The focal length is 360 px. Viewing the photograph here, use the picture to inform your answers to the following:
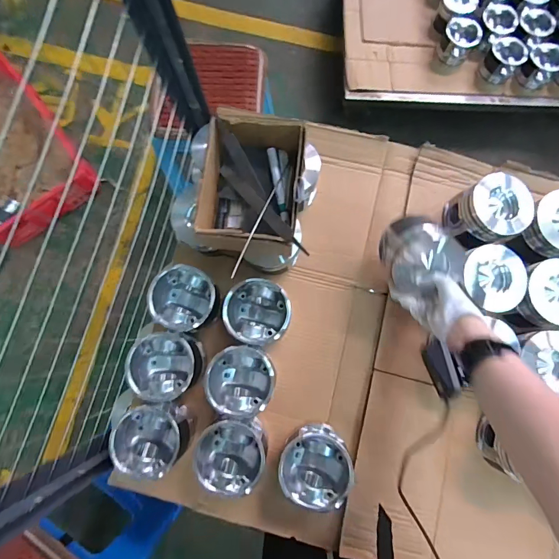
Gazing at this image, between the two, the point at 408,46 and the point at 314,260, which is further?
the point at 408,46

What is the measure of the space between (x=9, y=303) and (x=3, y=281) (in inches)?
3.71

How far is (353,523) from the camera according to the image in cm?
60.6

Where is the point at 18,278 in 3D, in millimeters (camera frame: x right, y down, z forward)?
(-989, -6, 1360)

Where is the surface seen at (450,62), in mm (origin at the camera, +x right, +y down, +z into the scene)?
(606, -769, 1274)

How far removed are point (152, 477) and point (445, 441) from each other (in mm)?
513

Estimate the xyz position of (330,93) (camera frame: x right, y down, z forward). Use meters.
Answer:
(0.210, -0.763, 1.476)

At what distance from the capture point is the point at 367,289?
70.0 centimetres

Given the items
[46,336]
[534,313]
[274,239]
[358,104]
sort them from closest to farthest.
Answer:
[274,239] < [534,313] < [46,336] < [358,104]

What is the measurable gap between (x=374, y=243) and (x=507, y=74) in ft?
3.299

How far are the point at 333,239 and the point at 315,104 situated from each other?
38.84 inches

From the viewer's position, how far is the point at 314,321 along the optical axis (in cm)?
69.8

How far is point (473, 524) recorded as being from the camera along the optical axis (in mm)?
611

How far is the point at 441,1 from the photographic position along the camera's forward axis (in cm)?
128.0

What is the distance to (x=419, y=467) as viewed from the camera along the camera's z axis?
654mm

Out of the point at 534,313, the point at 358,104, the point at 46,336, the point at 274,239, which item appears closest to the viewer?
the point at 274,239

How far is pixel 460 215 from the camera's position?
25.99 inches

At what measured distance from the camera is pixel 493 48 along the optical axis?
47.61 inches

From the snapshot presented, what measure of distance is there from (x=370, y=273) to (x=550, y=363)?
0.328m

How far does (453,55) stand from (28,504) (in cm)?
161.1

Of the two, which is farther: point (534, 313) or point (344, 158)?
point (344, 158)

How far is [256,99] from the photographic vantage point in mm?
924

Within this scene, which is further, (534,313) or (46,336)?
(46,336)
